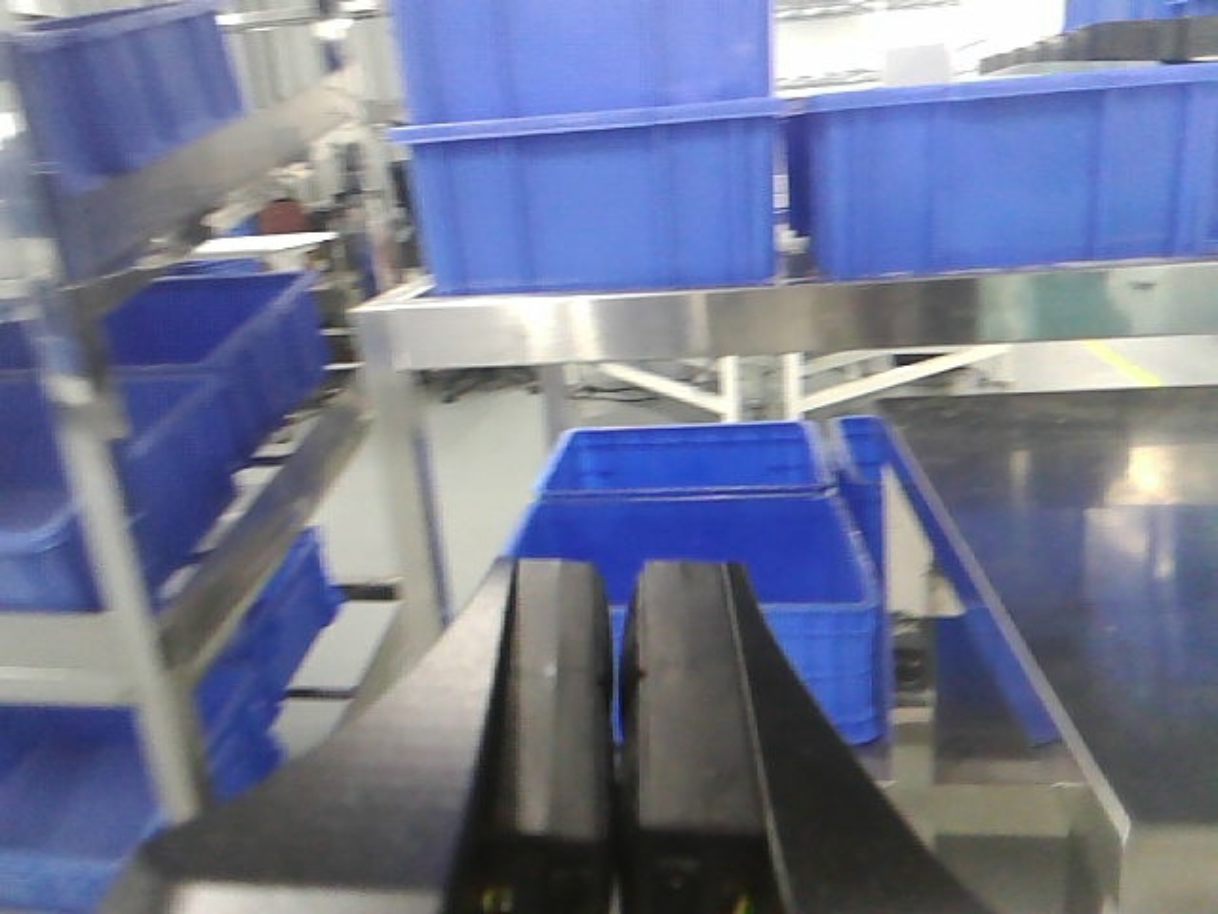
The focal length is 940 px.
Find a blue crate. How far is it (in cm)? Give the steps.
Location: (653, 198)
Edges: (417, 208), (771, 190)
Size in pixels = sqrt((771 - 417)^2 + (208 - 190)^2) = 354 px
Real size ≈ 31.9 cm
Distance = focal length * real size / size in pixels = 940 * 31.9 / 354 = 84.7 cm
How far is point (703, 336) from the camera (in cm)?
82.1
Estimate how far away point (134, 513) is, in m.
0.938
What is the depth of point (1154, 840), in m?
0.348
